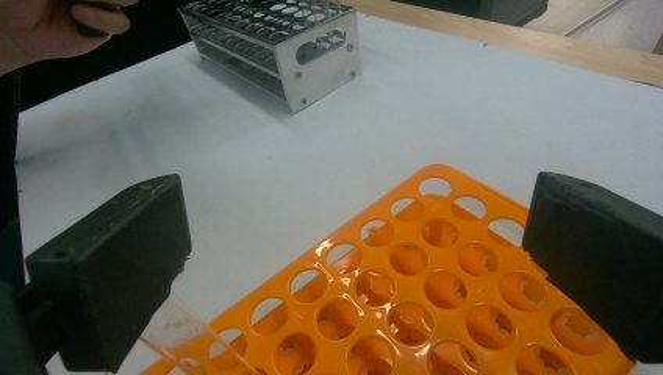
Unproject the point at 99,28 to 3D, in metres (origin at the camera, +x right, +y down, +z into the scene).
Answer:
(-0.206, -0.141, 0.300)

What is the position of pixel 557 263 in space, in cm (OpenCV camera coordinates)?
(5.1, 1.7, 7.7)

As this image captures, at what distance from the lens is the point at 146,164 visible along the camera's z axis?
0.34 metres

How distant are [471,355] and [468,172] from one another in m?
0.16

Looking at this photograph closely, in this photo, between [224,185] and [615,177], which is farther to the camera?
[224,185]

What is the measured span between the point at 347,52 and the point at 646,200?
0.28 metres

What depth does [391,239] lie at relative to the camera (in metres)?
0.18

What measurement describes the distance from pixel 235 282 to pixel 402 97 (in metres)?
0.24

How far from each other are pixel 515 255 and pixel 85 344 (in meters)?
0.16

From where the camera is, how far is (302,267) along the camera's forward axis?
0.559 feet

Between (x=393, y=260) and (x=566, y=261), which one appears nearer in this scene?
(x=566, y=261)

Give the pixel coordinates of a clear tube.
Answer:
[185,332]

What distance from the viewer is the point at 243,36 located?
34.5 centimetres

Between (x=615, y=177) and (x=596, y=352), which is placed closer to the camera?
(x=596, y=352)

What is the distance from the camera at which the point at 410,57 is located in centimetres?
40.3

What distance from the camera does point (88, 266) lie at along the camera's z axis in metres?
0.06

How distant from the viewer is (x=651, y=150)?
0.25 meters

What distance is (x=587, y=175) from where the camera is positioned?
9.48 inches
